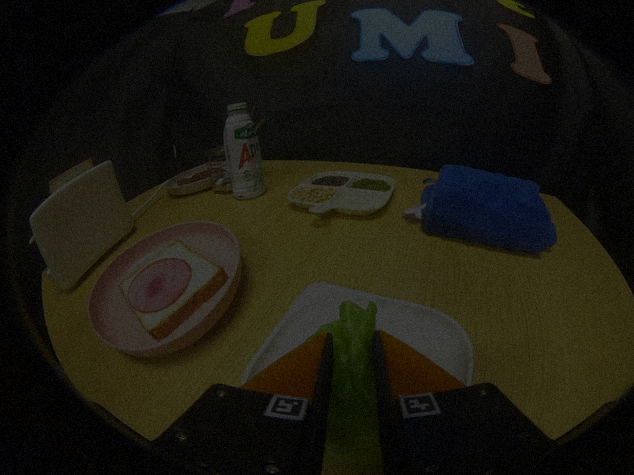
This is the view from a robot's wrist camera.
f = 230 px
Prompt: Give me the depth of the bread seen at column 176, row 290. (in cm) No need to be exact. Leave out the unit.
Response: 19

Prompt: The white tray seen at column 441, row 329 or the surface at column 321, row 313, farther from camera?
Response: surface at column 321, row 313

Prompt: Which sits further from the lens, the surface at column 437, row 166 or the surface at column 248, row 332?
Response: surface at column 437, row 166

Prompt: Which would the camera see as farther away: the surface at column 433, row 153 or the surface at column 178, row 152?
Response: surface at column 178, row 152

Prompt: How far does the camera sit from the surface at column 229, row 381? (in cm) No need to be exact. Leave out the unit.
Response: 14

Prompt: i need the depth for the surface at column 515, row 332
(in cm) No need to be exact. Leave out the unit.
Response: 13

